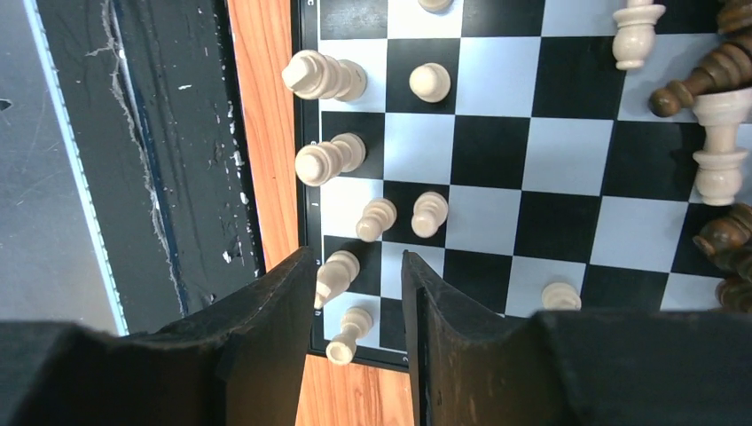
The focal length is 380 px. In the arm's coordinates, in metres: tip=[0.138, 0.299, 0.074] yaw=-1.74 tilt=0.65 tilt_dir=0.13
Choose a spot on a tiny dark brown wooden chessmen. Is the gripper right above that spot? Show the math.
Tiny dark brown wooden chessmen: pixel (724, 234)
Going straight down, the gripper lands at: (367, 242)
Error right in the picture ≈ 0.135 m
Error up in the picture ≈ 0.010 m
Picture right, in the arm's axes = (cos(yaw), sin(yaw)) = (cos(-1.74), sin(-1.74)) = (-0.168, -0.986)
Picture up, in the arm's axes = (-sin(yaw), cos(yaw)) = (0.986, -0.168)
Move = error right * picture right + error up * picture up = 0.135 * (-0.168, -0.986) + 0.010 * (0.986, -0.168) = (-0.013, -0.135) m
New position = tip + move = (0.138, 0.299) + (-0.013, -0.135) = (0.125, 0.164) m
Distance to move = sqrt((-0.013)^2 + (-0.135)^2) = 0.136 m
Lined up (within 0.02 m)? 0.136 >= 0.02, so no
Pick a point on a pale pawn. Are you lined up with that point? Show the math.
Pale pawn: pixel (379, 212)
Going straight down, the gripper lands at: (367, 242)
Error right in the picture ≈ 0.002 m
Error up in the picture ≈ 0.010 m
Picture right, in the arm's axes = (cos(yaw), sin(yaw)) = (cos(-1.74), sin(-1.74)) = (-0.168, -0.986)
Picture up, in the arm's axes = (-sin(yaw), cos(yaw)) = (0.986, -0.168)
Move = error right * picture right + error up * picture up = 0.002 * (-0.168, -0.986) + 0.010 * (0.986, -0.168) = (0.010, -0.004) m
New position = tip + move = (0.138, 0.299) + (0.010, -0.004) = (0.148, 0.295) m
Distance to move = sqrt(0.010^2 + (-0.004)^2) = 0.011 m
Lined up (within 0.02 m)? 0.011 < 0.02, so yes
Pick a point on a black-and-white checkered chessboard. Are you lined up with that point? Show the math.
Black-and-white checkered chessboard: pixel (560, 169)
Going straight down, the gripper lands at: (367, 242)
Error right in the picture ≈ 0.080 m
Error up in the picture ≈ 0.031 m
Picture right, in the arm's axes = (cos(yaw), sin(yaw)) = (cos(-1.74), sin(-1.74)) = (-0.168, -0.986)
Picture up, in the arm's axes = (-sin(yaw), cos(yaw)) = (0.986, -0.168)
Move = error right * picture right + error up * picture up = 0.080 * (-0.168, -0.986) + 0.031 * (0.986, -0.168) = (0.017, -0.084) m
New position = tip + move = (0.138, 0.299) + (0.017, -0.084) = (0.155, 0.215) m
Distance to move = sqrt(0.017^2 + (-0.084)^2) = 0.086 m
Lined up (within 0.02 m)? 0.086 >= 0.02, so no
